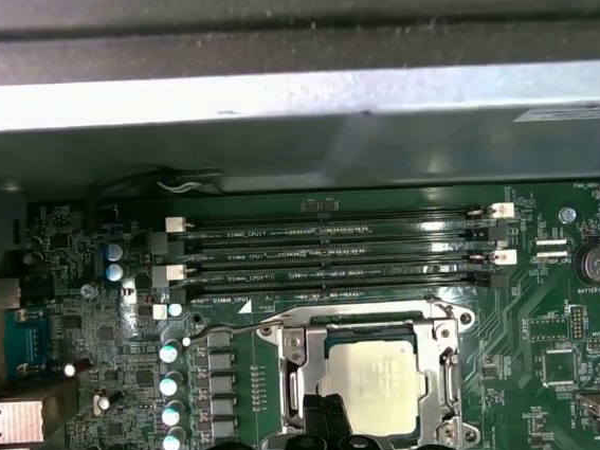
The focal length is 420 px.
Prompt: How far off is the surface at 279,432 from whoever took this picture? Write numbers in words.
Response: Nineteen centimetres.

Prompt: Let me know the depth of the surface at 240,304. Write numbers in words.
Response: Nineteen centimetres.

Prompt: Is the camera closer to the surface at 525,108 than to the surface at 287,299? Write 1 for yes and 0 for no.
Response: 1

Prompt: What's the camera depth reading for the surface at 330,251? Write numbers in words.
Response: Twenty centimetres.

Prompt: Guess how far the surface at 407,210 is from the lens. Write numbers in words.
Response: Twenty centimetres.

